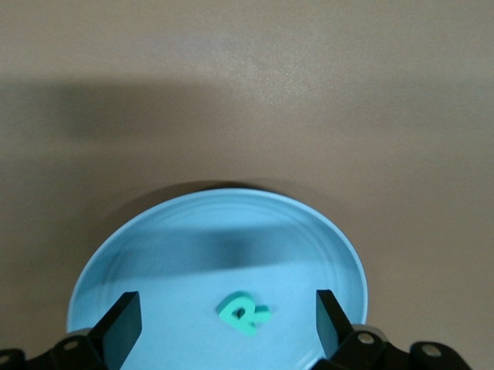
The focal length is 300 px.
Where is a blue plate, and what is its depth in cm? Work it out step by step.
Pixel: (203, 247)
Opposite edges: (79, 279), (364, 279)
Apparent size = 364 − 79 = 285 px
True size ≈ 17.6 cm
Depth = focal length × true size / apparent size = 300 × 17.6 / 285 = 18.5 cm
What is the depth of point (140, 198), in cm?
18.7
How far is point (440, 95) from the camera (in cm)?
19.8
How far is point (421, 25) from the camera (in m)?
0.18
